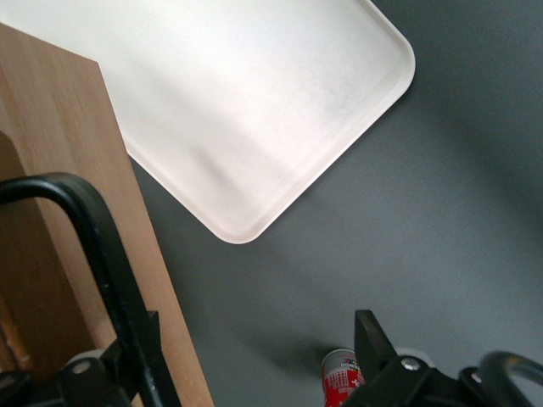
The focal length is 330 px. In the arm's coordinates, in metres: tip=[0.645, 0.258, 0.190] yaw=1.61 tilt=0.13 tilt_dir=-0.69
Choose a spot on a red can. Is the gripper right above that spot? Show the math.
Red can: at (342, 376)
Going straight down, the gripper lands at: (283, 212)
Gap right in the picture ≈ 0.063 m
Gap up in the picture ≈ -0.173 m
Picture right, in the arm's axes = (cos(yaw), sin(yaw)) = (cos(1.61), sin(1.61)) = (-0.039, 0.999)
Picture up, in the arm's axes = (-sin(yaw), cos(yaw)) = (-0.999, -0.039)
Move = gap right × picture right + gap up × picture up = 0.063 × (-0.039, 0.999) + (-0.173) × (-0.999, -0.039) = (0.170, 0.070) m
Goal = tip + move = (0.645, 0.258) + (0.170, 0.070) = (0.815, 0.328) m
Length of the move = √(0.170² + 0.070²) = 0.184 m
Lined up (within 0.02 m)? 0.184 ≥ 0.02, so no
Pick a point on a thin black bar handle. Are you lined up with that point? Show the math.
Thin black bar handle: at (89, 246)
Going straight down, the gripper lands at: (283, 212)
Gap right in the picture ≈ -0.040 m
Gap up in the picture ≈ 0.054 m (measured in the arm's xy plane; from this camera angle, the point appears below the landing spot)
Picture right, in the arm's axes = (cos(yaw), sin(yaw)) = (cos(1.61), sin(1.61)) = (-0.039, 0.999)
Picture up, in the arm's axes = (-sin(yaw), cos(yaw)) = (-0.999, -0.039)
Move = gap right × picture right + gap up × picture up = -0.040 × (-0.039, 0.999) + 0.054 × (-0.999, -0.039) = (-0.052, -0.042) m
Goal = tip + move = (0.645, 0.258) + (-0.052, -0.042) = (0.593, 0.216) m
Length of the move = √((-0.052)² + (-0.042)²) = 0.067 m
Lined up (within 0.02 m)? 0.067 ≥ 0.02, so no
